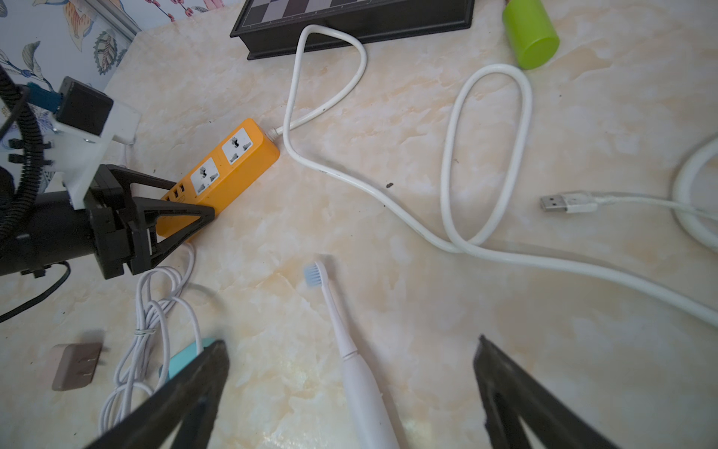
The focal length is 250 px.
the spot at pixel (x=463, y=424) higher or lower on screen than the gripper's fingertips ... lower
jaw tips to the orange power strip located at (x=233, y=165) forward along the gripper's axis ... 0.21m
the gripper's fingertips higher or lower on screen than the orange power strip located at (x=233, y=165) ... lower
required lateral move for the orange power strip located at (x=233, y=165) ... left
